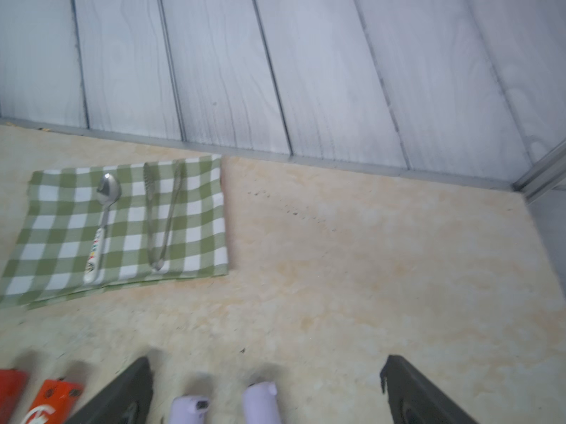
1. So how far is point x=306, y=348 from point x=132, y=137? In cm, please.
Approx. 49.1 cm
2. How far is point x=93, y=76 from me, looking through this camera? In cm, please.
Approx. 41.1 cm
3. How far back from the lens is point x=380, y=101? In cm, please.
Approx. 37.5 cm
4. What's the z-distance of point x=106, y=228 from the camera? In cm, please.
Approx. 35.8 cm
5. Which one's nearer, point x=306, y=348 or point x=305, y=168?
Point x=306, y=348
